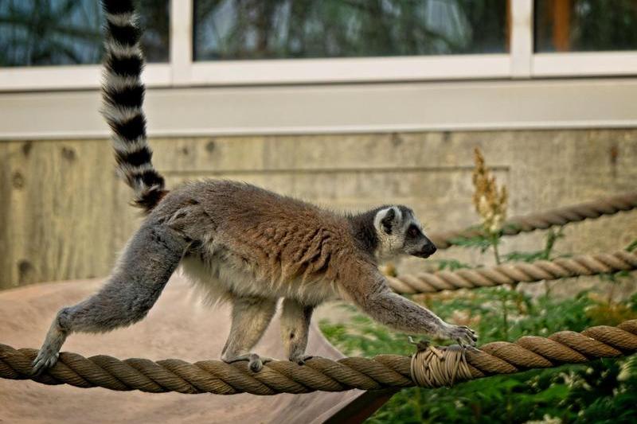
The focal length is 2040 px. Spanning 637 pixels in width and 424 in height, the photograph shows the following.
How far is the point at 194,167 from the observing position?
15.3m

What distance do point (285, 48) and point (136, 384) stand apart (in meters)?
9.40

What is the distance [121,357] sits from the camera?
32.0 feet

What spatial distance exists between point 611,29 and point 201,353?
21.4 feet

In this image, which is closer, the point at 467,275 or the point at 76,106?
the point at 467,275

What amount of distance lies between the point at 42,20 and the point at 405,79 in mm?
3278

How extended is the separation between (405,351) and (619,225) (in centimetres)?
526

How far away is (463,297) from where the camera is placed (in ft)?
35.6

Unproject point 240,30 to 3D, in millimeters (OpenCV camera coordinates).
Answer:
(-619, -1433, 16078)

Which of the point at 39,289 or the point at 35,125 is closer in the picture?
the point at 39,289

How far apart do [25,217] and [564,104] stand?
419 cm

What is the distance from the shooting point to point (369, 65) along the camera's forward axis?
15508mm

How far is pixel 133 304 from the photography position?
7.16m

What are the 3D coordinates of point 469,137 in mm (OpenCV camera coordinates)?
(1103, -547, 14898)

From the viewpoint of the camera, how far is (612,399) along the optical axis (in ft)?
26.3

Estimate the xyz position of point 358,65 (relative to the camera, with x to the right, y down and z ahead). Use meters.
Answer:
(0.31, -1.12, 15.53)

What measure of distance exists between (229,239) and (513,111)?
7.44m

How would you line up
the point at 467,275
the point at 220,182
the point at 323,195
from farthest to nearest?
1. the point at 323,195
2. the point at 467,275
3. the point at 220,182

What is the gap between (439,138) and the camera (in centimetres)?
1495

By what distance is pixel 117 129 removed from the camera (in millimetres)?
8383

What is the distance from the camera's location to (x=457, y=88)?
15070 millimetres

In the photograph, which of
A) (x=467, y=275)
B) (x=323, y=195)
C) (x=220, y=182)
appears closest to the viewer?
(x=220, y=182)

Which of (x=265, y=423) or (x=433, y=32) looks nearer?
(x=265, y=423)
